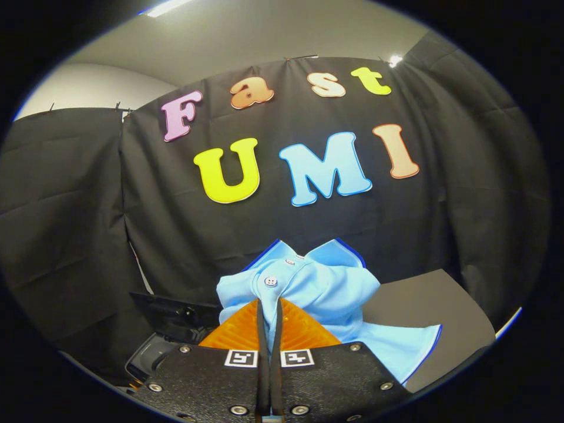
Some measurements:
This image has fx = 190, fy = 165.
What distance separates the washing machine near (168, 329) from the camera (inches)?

That's 14.7 inches.

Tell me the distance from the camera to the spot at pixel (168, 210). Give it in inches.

32.3 inches, roughly.

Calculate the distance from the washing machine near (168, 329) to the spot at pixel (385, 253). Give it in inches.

Roughly 35.0 inches in a straight line.

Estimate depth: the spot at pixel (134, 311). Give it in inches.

24.1 inches.

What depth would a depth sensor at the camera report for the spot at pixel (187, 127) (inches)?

About 32.6 inches.

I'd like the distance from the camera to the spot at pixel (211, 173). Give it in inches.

About 32.9 inches.

